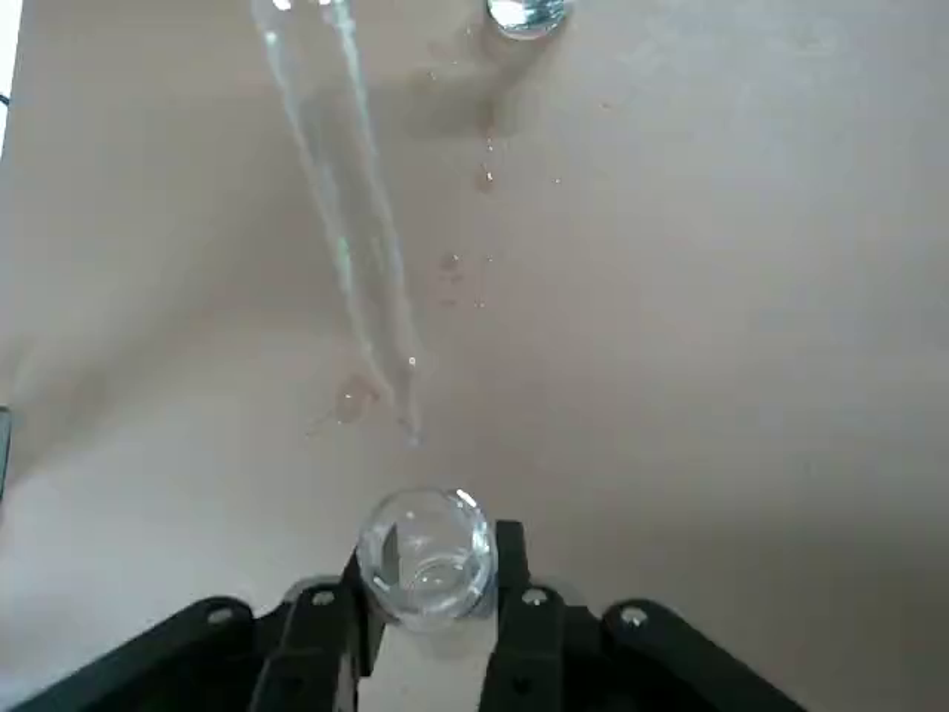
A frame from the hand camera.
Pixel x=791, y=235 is zero centimetres above the work surface.
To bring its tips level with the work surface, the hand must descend eighteen centimetres.
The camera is thirty-three centimetres above the work surface.
